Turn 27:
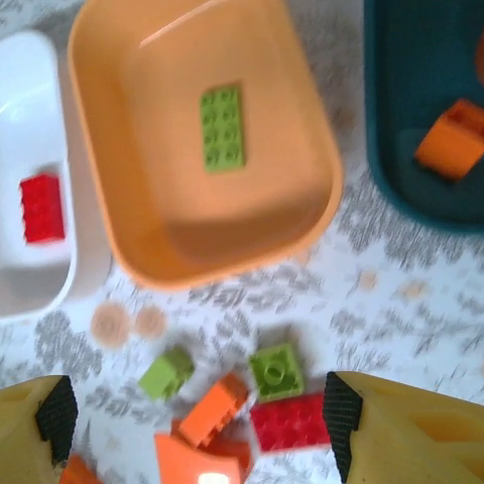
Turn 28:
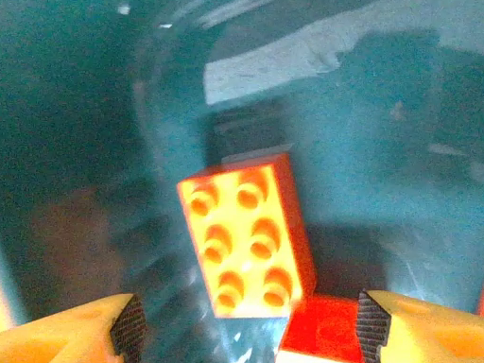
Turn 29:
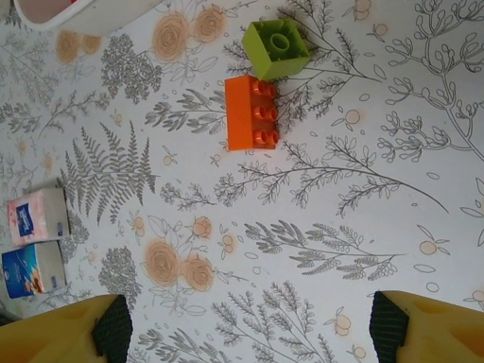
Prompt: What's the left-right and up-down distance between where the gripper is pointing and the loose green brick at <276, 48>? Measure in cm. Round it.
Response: Right 2 cm, then up 4 cm.

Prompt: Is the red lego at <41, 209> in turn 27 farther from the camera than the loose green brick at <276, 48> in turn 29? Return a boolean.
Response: True

